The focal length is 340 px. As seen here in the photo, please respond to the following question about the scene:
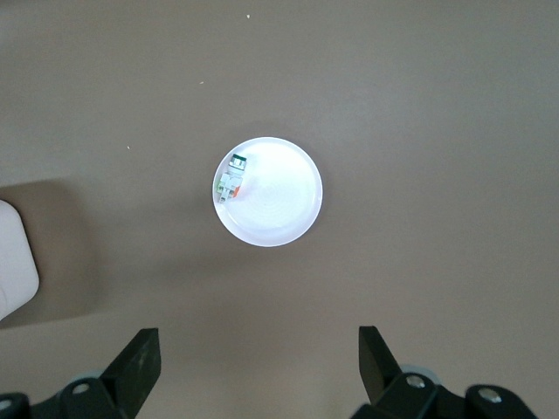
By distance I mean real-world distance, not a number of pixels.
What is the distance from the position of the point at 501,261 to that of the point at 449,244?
0.100 meters

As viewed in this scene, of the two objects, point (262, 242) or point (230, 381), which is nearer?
point (262, 242)

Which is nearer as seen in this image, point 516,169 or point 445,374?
point 516,169

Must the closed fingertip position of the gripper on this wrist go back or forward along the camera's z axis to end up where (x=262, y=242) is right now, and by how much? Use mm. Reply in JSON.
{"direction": "forward", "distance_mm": 424}

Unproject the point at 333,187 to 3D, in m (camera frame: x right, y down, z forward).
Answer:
(0.088, -0.040, 0.579)

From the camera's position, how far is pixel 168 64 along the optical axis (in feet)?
1.809

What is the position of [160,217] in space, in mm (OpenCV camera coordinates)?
(-213, 12, 594)

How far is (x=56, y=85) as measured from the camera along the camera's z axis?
561 millimetres

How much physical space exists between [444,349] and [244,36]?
0.655 metres

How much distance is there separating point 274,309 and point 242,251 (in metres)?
0.123

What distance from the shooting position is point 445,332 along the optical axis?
617 millimetres

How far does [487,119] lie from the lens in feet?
1.817

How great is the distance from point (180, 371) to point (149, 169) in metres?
0.384

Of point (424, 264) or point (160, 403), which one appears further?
point (160, 403)

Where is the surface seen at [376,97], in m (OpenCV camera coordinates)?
(0.157, -0.187, 0.553)

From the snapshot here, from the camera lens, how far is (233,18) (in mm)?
538

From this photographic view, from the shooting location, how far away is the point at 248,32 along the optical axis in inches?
21.29

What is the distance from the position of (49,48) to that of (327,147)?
0.486 meters

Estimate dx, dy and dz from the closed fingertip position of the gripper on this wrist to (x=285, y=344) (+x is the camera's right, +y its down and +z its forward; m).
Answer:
(0.018, 0.189, 0.464)

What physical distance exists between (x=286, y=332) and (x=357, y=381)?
0.554ft

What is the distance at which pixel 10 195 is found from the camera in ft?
1.945

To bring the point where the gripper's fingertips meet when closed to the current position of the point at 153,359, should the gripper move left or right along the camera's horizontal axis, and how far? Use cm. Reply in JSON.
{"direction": "left", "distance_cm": 4.3}

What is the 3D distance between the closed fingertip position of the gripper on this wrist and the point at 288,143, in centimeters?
42.6

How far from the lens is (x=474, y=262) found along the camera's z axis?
595mm

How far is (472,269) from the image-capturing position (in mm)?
597
